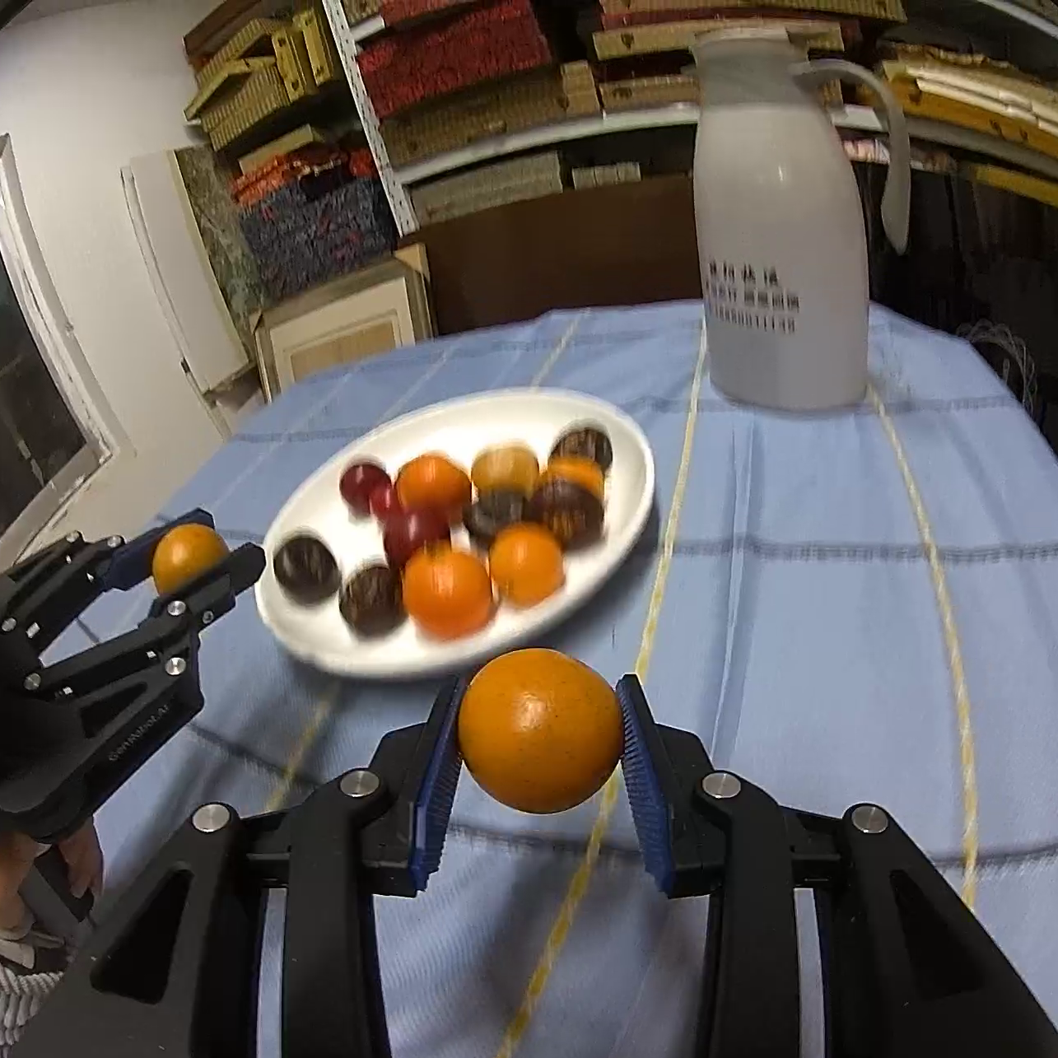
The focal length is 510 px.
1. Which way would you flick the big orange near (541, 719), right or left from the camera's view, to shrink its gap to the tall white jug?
Right
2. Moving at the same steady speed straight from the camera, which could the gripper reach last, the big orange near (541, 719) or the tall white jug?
The tall white jug
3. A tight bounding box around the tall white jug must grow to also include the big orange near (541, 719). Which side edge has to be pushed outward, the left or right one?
Left
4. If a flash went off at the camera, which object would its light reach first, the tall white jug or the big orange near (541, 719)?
The big orange
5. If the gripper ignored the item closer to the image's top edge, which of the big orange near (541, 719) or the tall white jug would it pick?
The big orange
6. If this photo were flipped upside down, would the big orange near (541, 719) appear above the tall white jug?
Yes
